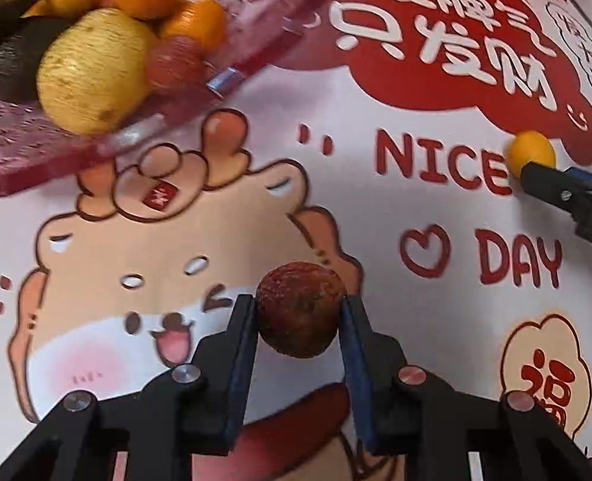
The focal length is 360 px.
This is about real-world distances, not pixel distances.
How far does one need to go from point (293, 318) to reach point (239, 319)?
0.057 ft

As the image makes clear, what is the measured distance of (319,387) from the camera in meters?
0.15

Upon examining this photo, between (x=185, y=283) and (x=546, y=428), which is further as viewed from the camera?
(x=185, y=283)

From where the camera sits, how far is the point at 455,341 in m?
0.16

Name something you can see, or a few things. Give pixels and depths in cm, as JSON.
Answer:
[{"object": "dark red round fruit", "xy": [301, 308], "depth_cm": 11.2}, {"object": "yellow pear", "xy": [94, 68], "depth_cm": 13.1}, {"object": "avocado", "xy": [16, 55], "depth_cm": 14.0}, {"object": "small red fruit", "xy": [175, 63], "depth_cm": 14.8}]

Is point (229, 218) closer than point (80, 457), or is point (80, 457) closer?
point (80, 457)

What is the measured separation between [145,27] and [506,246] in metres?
0.23

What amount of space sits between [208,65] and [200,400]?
146 millimetres

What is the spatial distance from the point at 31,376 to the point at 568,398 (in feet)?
0.95

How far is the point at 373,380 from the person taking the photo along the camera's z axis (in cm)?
7.7

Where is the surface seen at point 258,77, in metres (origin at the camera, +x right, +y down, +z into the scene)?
(-0.024, -0.101, 0.210)

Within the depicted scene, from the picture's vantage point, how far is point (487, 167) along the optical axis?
203 mm

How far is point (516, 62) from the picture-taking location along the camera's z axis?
252 millimetres

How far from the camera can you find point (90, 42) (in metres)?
0.13

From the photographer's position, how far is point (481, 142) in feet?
0.69

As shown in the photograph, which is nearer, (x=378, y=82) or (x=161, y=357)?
(x=161, y=357)

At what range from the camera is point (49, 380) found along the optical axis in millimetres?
136

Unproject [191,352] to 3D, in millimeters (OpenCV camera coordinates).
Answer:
(-46, 50, 150)
